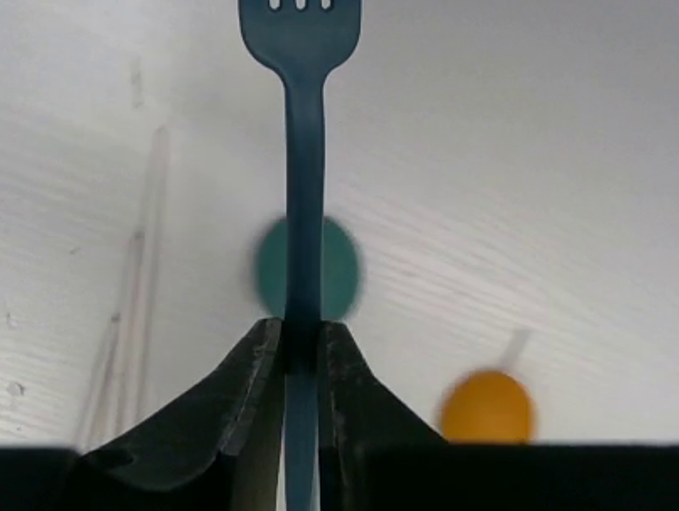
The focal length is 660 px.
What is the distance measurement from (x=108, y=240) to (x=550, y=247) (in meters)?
0.183

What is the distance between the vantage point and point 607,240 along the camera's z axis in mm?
297

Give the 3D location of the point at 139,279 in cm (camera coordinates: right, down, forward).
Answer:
(-7.4, 0.9, 24.1)

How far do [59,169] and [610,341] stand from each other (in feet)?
0.816

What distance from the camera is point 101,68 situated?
0.224m

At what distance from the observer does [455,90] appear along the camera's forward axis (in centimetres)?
26.2

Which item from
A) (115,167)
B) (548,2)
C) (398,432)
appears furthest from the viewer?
(548,2)

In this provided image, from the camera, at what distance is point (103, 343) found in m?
0.242

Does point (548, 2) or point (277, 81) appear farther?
point (548, 2)

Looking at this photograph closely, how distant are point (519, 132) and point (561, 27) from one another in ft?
0.148

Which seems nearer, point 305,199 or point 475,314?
point 305,199

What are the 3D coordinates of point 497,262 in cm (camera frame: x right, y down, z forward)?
(6.8, 0.3, 28.3)

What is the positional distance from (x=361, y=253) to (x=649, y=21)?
6.25 inches

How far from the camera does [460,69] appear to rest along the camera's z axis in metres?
0.261

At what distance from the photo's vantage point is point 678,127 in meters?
0.296

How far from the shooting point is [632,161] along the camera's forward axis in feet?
0.959

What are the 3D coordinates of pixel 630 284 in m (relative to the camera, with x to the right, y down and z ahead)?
(0.135, 0.013, 0.305)

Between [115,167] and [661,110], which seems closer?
[115,167]

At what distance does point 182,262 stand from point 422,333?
10.4 cm

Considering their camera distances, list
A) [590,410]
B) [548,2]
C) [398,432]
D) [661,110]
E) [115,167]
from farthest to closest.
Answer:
[590,410] → [661,110] → [548,2] → [115,167] → [398,432]

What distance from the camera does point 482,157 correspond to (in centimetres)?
27.1

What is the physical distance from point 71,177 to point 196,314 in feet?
0.219

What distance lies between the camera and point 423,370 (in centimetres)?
28.3
